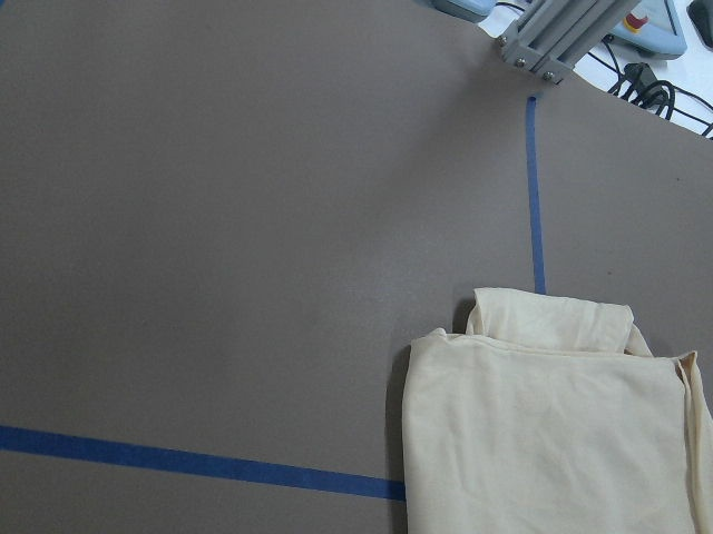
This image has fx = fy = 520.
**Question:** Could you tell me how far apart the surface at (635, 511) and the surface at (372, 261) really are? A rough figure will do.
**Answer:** Approximately 24 centimetres

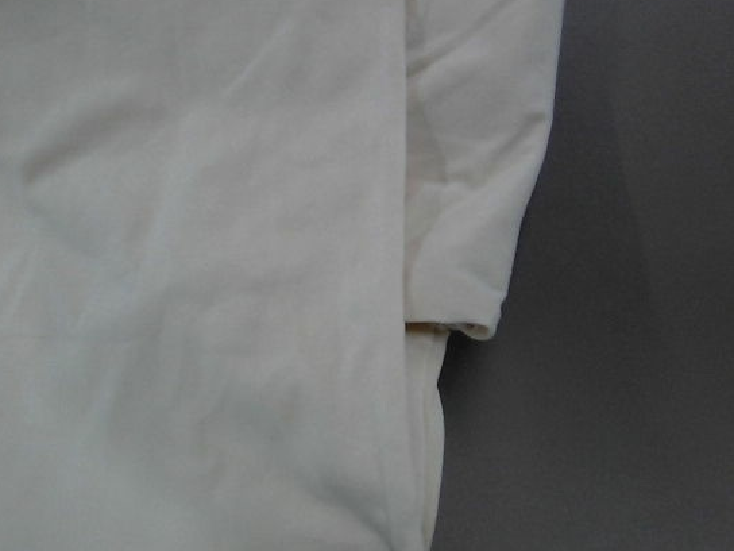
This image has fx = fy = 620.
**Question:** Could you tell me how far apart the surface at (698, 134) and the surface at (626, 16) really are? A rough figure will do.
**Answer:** Approximately 5 centimetres

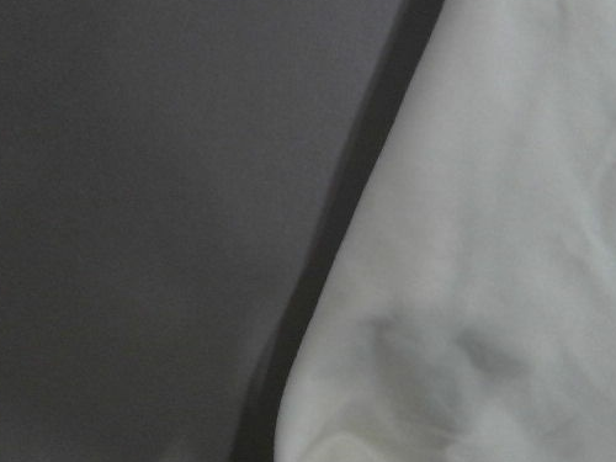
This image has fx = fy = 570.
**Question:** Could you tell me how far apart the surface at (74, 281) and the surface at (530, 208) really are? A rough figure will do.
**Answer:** Approximately 12 centimetres

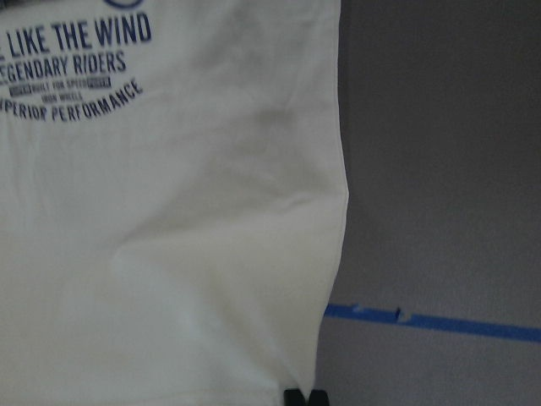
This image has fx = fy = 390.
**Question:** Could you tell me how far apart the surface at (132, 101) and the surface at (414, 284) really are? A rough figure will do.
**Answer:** Approximately 23 centimetres

